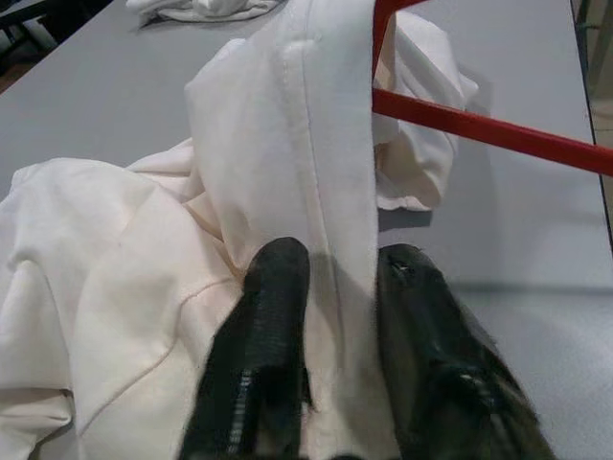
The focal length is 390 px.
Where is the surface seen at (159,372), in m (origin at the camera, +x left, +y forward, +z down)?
(0.046, 0.120, 0.044)

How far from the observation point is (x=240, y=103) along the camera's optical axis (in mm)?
114

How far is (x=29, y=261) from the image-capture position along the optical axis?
167 millimetres

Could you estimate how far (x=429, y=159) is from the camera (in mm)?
171

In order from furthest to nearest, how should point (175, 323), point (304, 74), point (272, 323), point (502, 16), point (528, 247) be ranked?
point (502, 16) → point (528, 247) → point (175, 323) → point (304, 74) → point (272, 323)

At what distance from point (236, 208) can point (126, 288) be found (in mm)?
53

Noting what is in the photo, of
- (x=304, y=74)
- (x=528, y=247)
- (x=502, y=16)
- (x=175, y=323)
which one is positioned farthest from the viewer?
(x=502, y=16)

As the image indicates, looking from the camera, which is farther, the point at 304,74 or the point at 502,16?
the point at 502,16

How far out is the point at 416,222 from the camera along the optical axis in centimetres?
18.6

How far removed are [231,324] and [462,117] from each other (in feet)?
0.227

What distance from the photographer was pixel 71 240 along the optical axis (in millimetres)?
165

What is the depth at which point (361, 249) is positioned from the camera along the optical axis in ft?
0.290

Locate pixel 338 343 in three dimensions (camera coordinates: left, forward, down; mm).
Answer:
(-7, 94, 27)

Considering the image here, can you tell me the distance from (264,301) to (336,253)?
0.090 feet

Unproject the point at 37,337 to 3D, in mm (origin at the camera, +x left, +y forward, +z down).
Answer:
(113, 160, 44)

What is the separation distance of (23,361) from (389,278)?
157mm

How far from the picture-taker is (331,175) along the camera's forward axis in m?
0.091

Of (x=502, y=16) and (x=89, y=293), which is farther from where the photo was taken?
(x=502, y=16)

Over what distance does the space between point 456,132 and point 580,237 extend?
0.334 ft

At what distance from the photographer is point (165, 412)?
0.369ft

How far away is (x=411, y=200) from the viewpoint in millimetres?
184

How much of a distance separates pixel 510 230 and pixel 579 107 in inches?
3.52

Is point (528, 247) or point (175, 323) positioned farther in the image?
point (528, 247)
